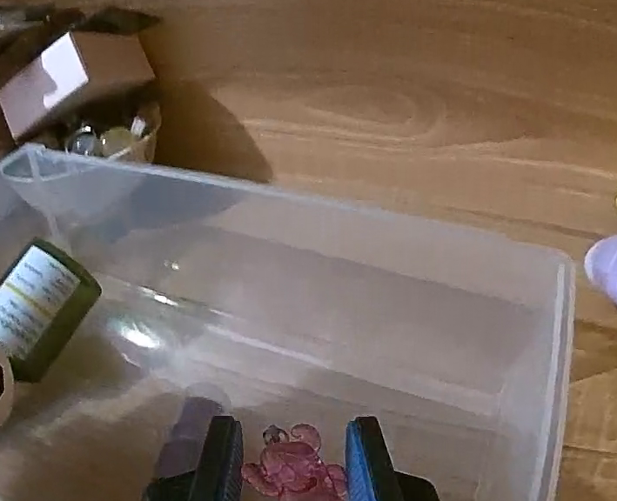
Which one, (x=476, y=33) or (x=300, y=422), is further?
(x=476, y=33)

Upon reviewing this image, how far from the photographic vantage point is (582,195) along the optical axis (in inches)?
11.35

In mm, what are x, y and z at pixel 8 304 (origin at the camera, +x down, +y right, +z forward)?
(20, -121, 192)

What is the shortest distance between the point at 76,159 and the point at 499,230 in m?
0.243

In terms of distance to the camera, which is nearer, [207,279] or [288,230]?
[288,230]

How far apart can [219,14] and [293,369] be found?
8.30 inches

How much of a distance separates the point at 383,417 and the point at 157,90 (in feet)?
0.833

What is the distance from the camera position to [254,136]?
0.338 metres

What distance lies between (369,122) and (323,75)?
0.039 metres

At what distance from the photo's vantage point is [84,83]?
0.267 metres

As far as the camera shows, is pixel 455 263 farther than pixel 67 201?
No

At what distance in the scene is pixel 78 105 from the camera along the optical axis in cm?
28.9

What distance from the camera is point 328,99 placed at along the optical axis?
310mm

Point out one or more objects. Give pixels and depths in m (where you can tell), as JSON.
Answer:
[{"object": "clear plastic bin", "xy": [559, 352]}, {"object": "small purple spray bottle", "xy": [189, 430]}, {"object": "dark green bottle", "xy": [40, 317], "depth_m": 0.195}, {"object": "pink translucent charm", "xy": [298, 487], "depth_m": 0.121}]

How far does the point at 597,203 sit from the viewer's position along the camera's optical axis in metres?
0.287

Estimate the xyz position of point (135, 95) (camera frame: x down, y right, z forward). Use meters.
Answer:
(-0.101, -0.109, 0.322)

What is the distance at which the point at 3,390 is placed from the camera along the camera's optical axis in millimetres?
135

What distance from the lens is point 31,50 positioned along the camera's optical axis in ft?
0.865
